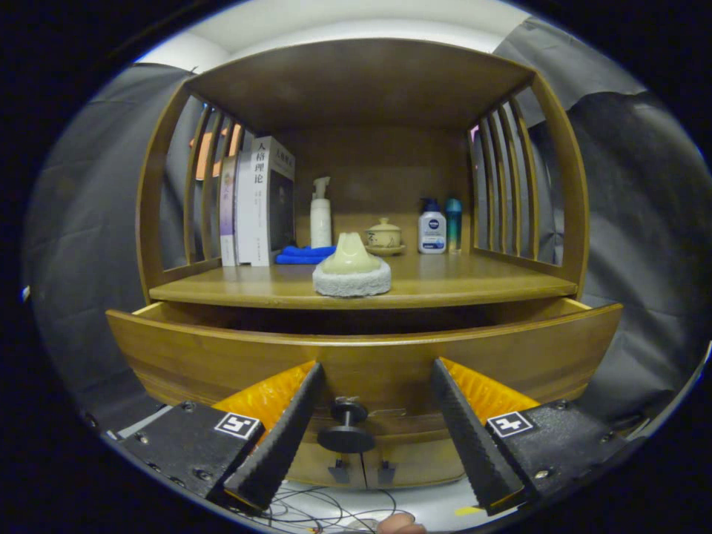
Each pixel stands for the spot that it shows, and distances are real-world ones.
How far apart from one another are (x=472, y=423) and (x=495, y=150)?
1.565ft

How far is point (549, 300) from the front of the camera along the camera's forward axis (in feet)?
0.695

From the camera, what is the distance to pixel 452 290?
8.16 inches

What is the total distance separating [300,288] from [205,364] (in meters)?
0.127

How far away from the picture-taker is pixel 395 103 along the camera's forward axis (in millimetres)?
363

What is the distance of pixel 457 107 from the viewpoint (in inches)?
13.61

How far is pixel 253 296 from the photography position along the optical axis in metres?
0.210

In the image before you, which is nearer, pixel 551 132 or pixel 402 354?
pixel 402 354

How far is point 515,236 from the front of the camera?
1.067 ft

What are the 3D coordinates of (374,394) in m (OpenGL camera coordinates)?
(0.010, -0.096, -0.135)

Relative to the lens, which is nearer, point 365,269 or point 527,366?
point 527,366

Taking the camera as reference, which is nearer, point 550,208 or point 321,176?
point 321,176

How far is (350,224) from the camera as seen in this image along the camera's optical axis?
0.528 metres

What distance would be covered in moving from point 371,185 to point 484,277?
361mm

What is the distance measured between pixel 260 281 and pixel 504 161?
45.4 cm

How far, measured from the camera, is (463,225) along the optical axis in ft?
1.660

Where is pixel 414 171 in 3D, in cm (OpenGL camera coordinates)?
(13.0, 25.1, -49.5)

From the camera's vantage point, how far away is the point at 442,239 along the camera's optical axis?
1.594 ft

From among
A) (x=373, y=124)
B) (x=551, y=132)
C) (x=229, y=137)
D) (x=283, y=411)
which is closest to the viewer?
(x=283, y=411)

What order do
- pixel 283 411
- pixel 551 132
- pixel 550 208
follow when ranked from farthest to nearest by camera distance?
pixel 550 208, pixel 551 132, pixel 283 411

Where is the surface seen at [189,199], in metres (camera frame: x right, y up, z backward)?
(-0.264, 0.120, -0.290)

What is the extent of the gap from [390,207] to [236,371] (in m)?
0.474

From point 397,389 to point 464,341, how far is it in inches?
2.21
